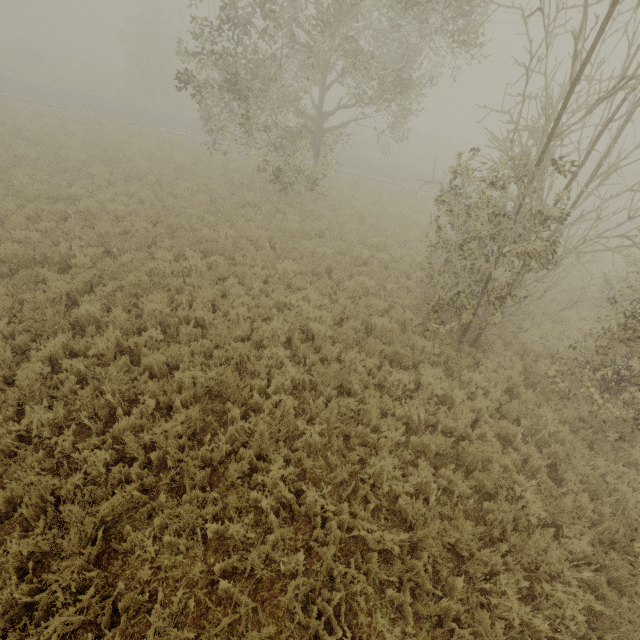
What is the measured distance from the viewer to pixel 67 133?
1641cm

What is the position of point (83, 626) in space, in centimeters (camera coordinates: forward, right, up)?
(337, -249, -323)

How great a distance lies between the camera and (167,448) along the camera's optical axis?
4.61 metres

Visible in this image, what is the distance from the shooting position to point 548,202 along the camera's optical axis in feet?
74.8

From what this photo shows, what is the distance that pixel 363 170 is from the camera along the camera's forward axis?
840 inches

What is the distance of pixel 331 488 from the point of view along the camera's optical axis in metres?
4.93

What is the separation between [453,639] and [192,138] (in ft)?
83.1

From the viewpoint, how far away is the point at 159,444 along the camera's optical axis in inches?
187

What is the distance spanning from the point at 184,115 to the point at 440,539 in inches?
1285

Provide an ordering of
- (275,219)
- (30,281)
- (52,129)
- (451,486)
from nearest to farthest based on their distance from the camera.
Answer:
(451,486) < (30,281) < (275,219) < (52,129)

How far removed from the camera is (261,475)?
4.71 m

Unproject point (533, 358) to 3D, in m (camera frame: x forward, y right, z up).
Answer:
(8.05, 5.37, -0.97)

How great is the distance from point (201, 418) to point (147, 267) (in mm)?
4358

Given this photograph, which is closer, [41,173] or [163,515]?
[163,515]

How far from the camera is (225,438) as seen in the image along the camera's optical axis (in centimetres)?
484

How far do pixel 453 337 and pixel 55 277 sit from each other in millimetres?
9315

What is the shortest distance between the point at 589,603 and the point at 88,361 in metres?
8.07

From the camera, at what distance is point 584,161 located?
554cm

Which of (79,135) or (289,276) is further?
(79,135)

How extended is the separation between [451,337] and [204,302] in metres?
6.02

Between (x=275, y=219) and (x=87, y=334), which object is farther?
(x=275, y=219)

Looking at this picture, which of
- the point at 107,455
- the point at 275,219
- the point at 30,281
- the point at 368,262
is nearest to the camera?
the point at 107,455

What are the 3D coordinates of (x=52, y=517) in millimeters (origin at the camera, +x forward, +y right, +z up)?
(3916, -3274, -2417)
